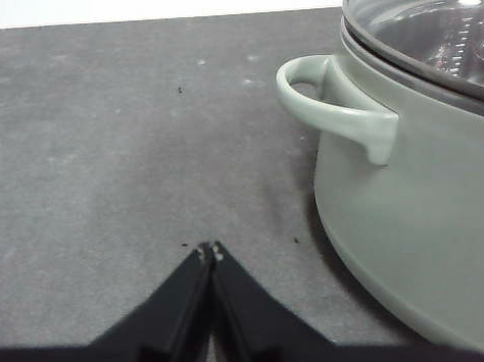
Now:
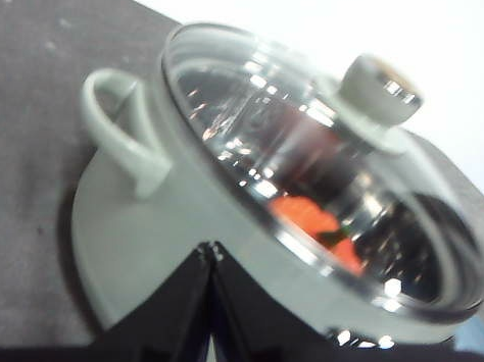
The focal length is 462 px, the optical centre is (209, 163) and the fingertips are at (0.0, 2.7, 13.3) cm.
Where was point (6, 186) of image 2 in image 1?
[253, 210]
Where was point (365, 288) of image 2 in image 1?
out of view
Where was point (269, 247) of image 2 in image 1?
out of view
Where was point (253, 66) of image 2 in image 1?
out of view
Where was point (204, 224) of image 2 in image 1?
[471, 163]
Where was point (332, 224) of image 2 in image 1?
out of view
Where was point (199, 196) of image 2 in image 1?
[449, 133]
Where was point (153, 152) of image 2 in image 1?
[373, 111]
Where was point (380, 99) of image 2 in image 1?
out of view
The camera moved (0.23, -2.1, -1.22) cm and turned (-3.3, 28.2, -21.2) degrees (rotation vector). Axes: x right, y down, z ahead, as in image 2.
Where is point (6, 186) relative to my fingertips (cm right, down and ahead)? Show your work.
Match in image 1: (253, 210)
Lens distortion: small
Corrected for the turn = (253, 210) rotated by (3.3, -28.2, 21.2) degrees = (4, 155)
Disparity in y = 155 - 186 = -31 px
Pixels from centre = 155 - 163 = -8 px
Depth = (focal length · move down - pixels from centre · move ahead) / disparity = (462 · (-2.1) - (-8) · (-1.22)) / (-31) = (-970.2 - 9.76) / (-31) = -979.96 / (-31) = 31.6 cm
Right of the camera = (x - centre x) · depth / focal length = (6 - 209) · 31.6 / 462 = -13.9 cm
Down from the camera = (y - centre y) · depth / focal length = (186 - 163) · 31.6 / 462 = 1.6 cm
From the fingertips = (right, down, depth) - fingertips = (-13.9, 1.6, 31.6) - (0.0, 2.7, 13.3) = (-13.9, -1.1, 18.3) cm
If I closed now, would that point be between the fingertips? no
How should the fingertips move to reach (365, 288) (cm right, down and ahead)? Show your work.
Match in image 1: out of view, so can't triangulate
Depth by eye ≈ 19.8 cm
Right of the camera = (x - centre x) · depth / focal length = (365 - 209) · 19.8 / 462 = 6.7 cm
Down from the camera = (y - centre y) · depth / focal length = (288 - 163) · 19.8 / 462 = 5.4 cm
From the fingertips = (right, down, depth) - fingertips = (6.7, 5.4, 19.8) - (0.0, 2.7, 13.3) = (6.7, 2.7, 6.5) cm
If I closed now, would that point be between the fingertips? no
